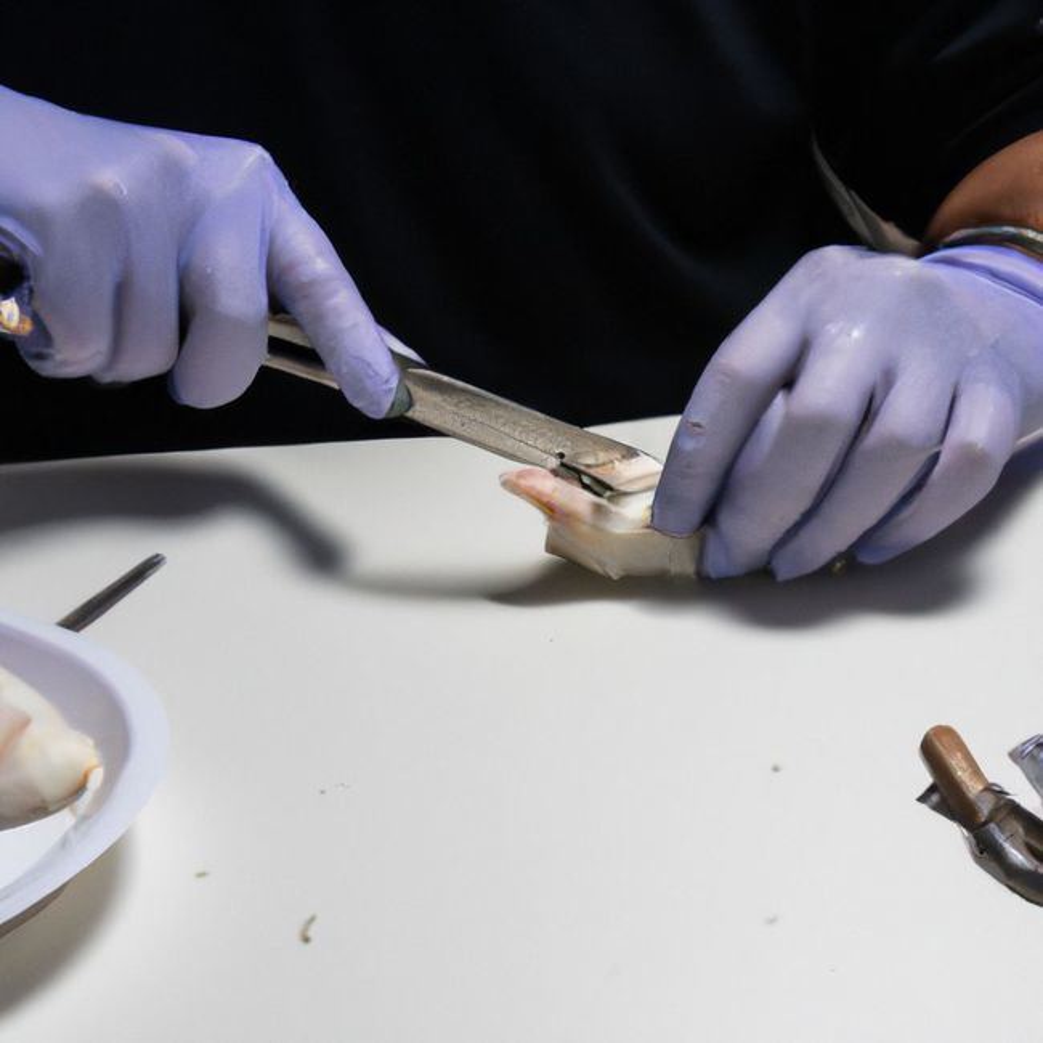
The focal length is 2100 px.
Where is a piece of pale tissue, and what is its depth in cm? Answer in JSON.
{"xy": [604, 528], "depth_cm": 63.1}
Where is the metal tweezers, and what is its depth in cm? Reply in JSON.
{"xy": [483, 418], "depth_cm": 63.6}
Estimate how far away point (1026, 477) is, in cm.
68.7
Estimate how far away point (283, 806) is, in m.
0.551
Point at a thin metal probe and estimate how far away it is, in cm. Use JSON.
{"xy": [111, 594], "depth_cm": 63.6}
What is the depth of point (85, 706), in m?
0.527
